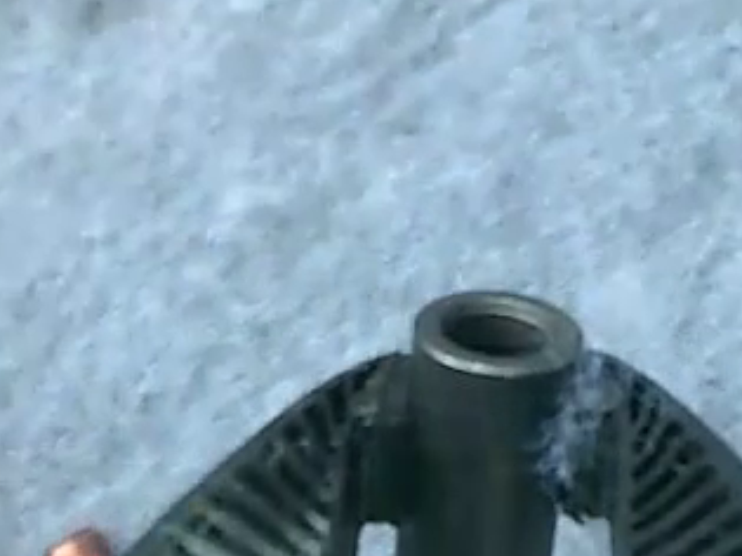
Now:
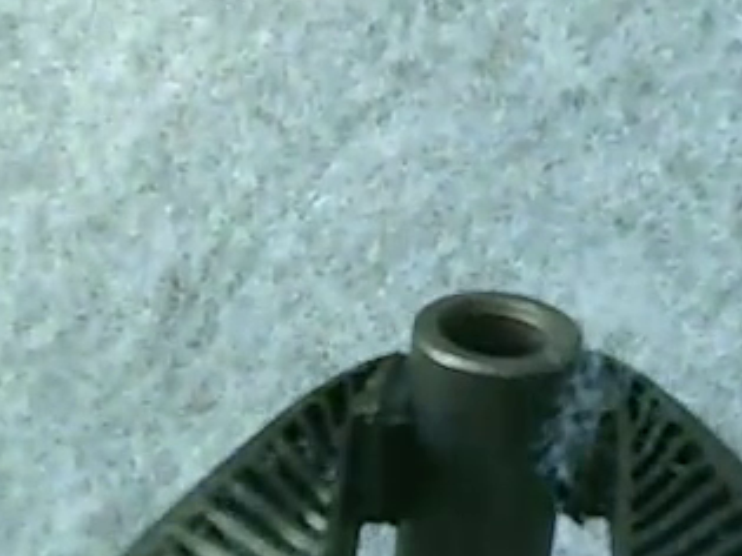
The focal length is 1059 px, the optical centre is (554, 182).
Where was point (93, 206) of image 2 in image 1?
out of view
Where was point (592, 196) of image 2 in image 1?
out of view
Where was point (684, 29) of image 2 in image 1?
out of view
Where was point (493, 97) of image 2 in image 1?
out of view
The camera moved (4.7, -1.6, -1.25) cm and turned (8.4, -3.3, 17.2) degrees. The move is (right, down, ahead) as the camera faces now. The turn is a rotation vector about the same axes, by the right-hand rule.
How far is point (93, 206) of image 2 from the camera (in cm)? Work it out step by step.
In image 1: out of view, so can't triangulate
Depth: about 18.6 cm
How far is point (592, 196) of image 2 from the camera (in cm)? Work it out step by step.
In image 1: out of view, so can't triangulate
Depth: about 16.2 cm
